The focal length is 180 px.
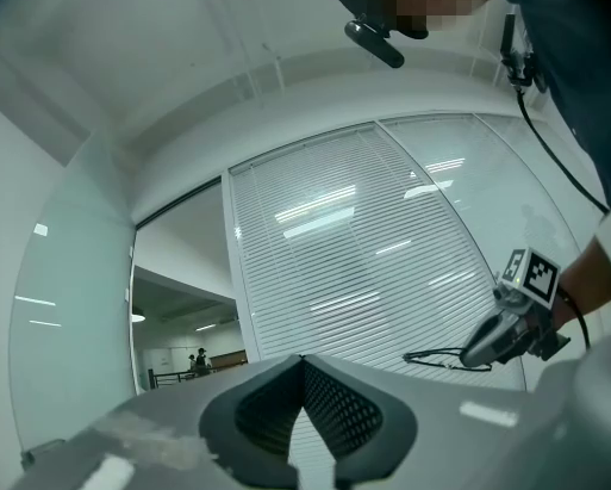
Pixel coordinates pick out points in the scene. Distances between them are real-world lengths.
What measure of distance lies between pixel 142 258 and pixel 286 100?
196.3 cm

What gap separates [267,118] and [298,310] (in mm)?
1386

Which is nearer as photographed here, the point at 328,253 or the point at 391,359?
the point at 391,359

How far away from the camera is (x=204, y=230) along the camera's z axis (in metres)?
2.673

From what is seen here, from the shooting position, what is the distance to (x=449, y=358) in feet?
1.740

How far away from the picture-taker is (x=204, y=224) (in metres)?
2.613

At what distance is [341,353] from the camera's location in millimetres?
604

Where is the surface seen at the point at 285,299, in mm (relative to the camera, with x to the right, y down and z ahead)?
(-83, 227, 715)

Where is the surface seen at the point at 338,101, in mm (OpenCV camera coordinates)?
(269, -1110, 1204)

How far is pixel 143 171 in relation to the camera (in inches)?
52.97

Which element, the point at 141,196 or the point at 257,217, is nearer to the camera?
the point at 257,217

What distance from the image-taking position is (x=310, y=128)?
1.088 metres

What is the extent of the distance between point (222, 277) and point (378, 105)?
3.047 meters

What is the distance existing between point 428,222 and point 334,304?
0.598m

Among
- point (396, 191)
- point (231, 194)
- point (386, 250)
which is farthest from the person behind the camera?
point (231, 194)

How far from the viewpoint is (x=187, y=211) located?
2.278 m

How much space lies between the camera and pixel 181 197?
3.485ft

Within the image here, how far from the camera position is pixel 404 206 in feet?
2.724

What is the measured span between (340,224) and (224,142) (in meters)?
1.085

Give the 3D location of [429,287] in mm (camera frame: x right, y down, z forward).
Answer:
(520, 170, 661)

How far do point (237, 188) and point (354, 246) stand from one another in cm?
74.8

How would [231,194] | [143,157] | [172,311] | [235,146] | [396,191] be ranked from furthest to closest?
1. [172,311]
2. [143,157]
3. [235,146]
4. [231,194]
5. [396,191]

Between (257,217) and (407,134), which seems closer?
(257,217)
